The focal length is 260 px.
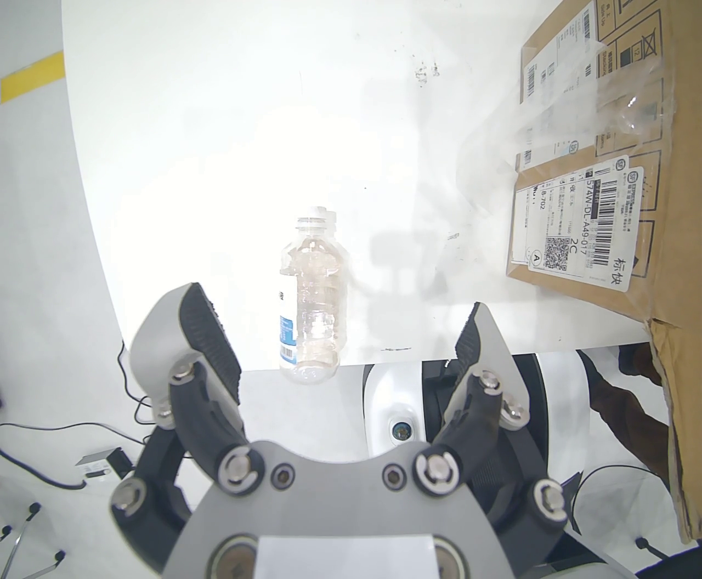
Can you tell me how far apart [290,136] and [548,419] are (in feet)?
2.645

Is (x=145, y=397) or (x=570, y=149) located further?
(x=145, y=397)

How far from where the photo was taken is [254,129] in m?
0.278

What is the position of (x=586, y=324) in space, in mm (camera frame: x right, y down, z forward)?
(291, 39, 296)

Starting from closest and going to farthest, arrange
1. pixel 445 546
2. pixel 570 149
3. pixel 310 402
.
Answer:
1. pixel 445 546
2. pixel 570 149
3. pixel 310 402

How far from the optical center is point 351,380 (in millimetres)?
992

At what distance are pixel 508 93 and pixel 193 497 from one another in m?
1.696

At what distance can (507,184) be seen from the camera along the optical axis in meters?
0.272

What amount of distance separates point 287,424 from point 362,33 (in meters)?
1.136

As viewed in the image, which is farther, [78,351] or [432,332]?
[78,351]

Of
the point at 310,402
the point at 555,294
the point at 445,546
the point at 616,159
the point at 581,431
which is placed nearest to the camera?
the point at 445,546

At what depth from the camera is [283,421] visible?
3.387ft

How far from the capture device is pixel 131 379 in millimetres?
1078

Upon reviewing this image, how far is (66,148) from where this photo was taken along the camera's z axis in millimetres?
917

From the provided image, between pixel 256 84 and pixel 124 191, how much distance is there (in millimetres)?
201

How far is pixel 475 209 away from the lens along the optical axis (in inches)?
11.01

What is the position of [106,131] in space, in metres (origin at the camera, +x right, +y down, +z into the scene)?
(-0.278, -0.190, 0.288)

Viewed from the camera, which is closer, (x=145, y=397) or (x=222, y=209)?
(x=222, y=209)

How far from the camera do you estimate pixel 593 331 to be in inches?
11.68

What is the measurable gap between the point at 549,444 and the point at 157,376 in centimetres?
86.0

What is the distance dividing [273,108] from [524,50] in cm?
26.1

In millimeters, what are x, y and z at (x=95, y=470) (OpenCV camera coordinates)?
(-1151, 839, 1121)

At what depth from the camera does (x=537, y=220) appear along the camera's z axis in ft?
0.764
